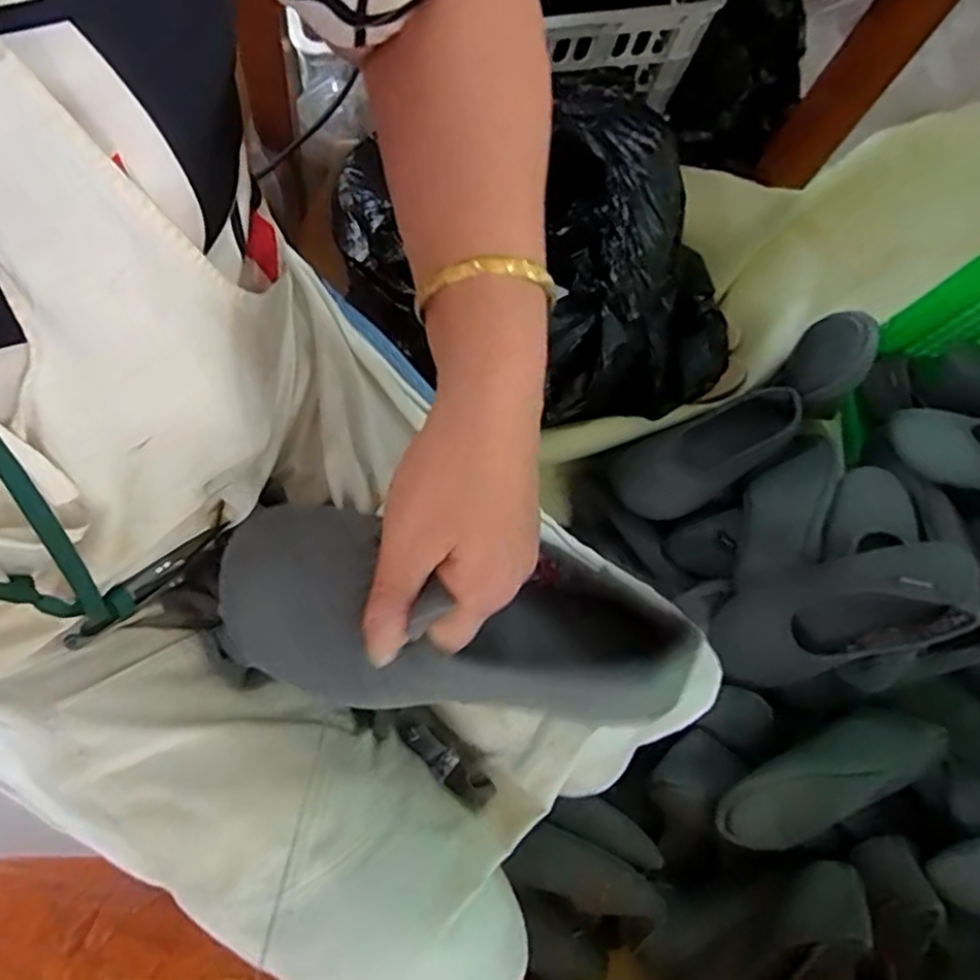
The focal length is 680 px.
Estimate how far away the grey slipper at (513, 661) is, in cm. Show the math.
Edges: (218, 588), (692, 668)
Physical size across the view ≈ 22.8 cm
Apparent size = √((692 - 218)² + (668 - 588)²) = 481 px
Depth = focal length · physical size / apparent size = 680 · 22.8 / 481 = 32.2 cm
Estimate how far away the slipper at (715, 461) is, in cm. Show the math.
Edges: (616, 495), (803, 414)
Physical size across the view ≈ 23.6 cm
Apparent size = √((803 - 616)² + (495 - 414)²) = 204 px
Depth = focal length · physical size / apparent size = 680 · 23.6 / 204 = 78.7 cm
